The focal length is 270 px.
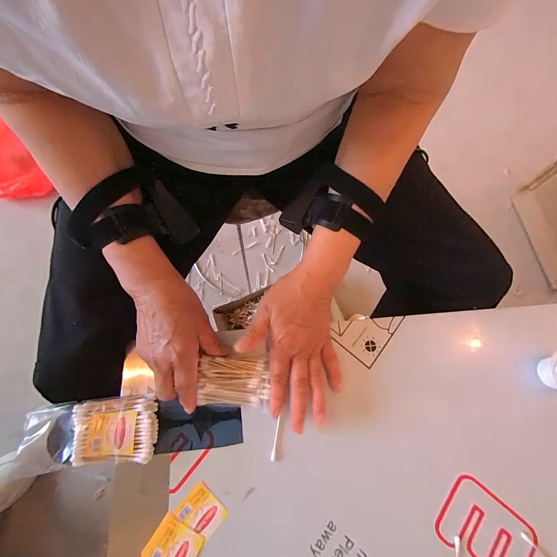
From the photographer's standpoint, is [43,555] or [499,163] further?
[499,163]

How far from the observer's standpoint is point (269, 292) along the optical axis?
0.972ft

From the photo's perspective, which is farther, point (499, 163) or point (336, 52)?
point (499, 163)

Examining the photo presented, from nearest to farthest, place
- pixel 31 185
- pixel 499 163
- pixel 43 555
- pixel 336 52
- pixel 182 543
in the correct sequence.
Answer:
pixel 336 52 < pixel 182 543 < pixel 43 555 < pixel 31 185 < pixel 499 163

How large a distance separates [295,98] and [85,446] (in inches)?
14.47

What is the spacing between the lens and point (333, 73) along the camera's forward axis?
0.593ft

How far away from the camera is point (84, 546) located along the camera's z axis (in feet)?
1.933

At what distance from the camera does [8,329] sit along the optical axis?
2.789ft

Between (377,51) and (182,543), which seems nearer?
(377,51)

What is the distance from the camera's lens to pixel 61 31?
142 millimetres

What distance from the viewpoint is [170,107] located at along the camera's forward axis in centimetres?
18.3

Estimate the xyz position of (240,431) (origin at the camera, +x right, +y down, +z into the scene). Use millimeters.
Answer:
(-42, 170, 304)

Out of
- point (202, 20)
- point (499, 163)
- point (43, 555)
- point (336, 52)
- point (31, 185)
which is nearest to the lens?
point (202, 20)

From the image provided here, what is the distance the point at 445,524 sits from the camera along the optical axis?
283 millimetres

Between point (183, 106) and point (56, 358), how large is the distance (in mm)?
303

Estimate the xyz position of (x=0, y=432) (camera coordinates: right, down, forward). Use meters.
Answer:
(-0.773, 0.428, 0.762)

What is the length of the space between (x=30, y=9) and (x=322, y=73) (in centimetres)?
15.8

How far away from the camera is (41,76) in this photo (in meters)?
0.168

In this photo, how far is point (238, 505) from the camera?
281mm

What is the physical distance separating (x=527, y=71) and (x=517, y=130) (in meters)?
0.308

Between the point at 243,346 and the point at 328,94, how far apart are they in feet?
0.749

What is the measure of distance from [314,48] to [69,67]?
14.7 cm

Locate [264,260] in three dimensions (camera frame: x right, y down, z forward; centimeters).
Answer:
(-4.5, -5.4, 85.0)
